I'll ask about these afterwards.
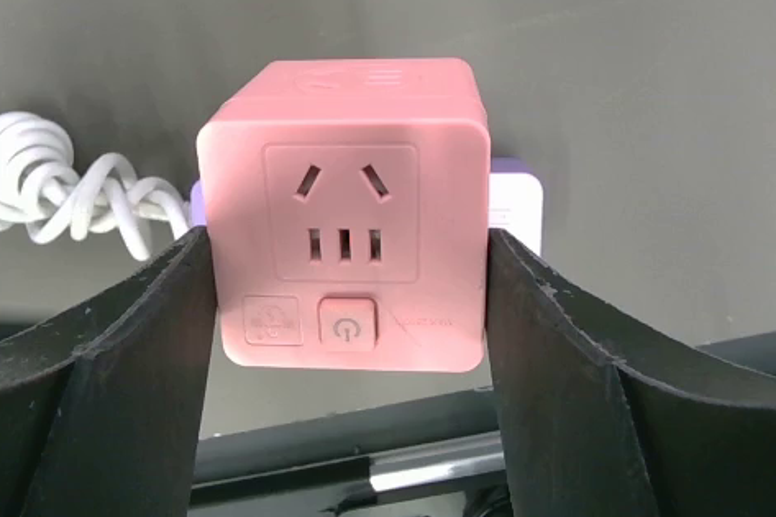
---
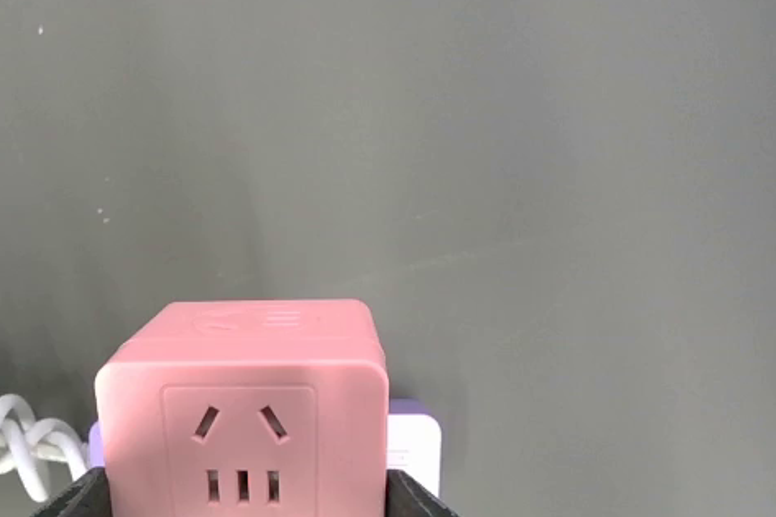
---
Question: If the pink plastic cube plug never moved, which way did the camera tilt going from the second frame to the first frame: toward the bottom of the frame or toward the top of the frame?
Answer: toward the bottom of the frame

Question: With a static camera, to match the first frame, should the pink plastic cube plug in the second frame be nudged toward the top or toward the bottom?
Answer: toward the top

